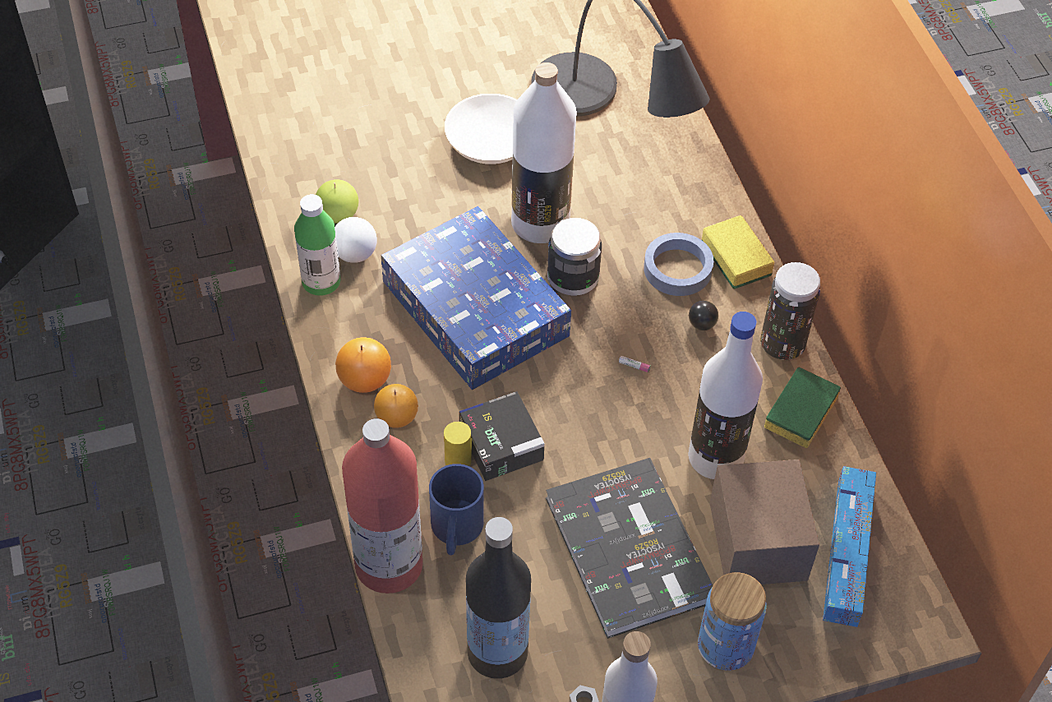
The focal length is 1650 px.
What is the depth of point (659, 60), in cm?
230.2
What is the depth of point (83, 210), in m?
3.716
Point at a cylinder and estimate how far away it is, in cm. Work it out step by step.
Location: (457, 444)
Edges: (457, 422), (457, 463)
Apparent span = 463 - 422 = 41 px
Real span ≈ 5.6 cm
Depth = focal length · real span / apparent span = 1650 · 5.6 / 41 = 225.4 cm
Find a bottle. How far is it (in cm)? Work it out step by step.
Location: (542, 156)
Edges: (513, 152), (574, 153)
Apparent span = √((574 - 513)² + (153 - 152)²) = 61 px
Real span ≈ 8.6 cm
Depth = focal length · real span / apparent span = 1650 · 8.6 / 61 = 232.6 cm
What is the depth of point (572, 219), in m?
2.365
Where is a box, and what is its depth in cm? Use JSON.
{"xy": [850, 547], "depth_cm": 211.9}
